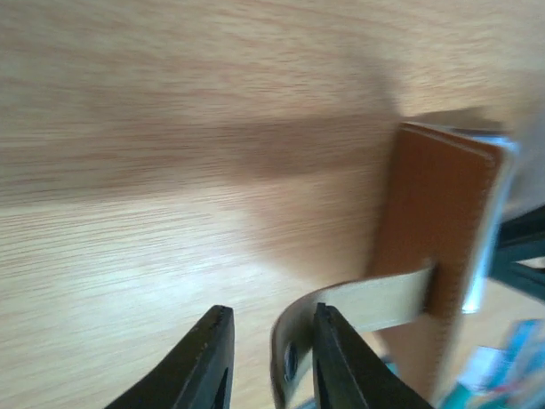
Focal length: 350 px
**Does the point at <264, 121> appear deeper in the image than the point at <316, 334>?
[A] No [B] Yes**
B

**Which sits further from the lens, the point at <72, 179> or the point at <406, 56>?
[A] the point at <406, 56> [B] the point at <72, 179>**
A

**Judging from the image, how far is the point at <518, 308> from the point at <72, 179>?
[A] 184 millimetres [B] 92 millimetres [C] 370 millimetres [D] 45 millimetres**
C

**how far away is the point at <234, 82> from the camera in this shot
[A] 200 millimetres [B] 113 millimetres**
B

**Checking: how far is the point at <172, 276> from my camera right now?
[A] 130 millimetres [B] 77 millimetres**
A

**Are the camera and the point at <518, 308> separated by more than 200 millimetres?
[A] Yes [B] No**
A

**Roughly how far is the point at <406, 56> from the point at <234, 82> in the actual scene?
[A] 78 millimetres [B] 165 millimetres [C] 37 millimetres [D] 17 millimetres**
A

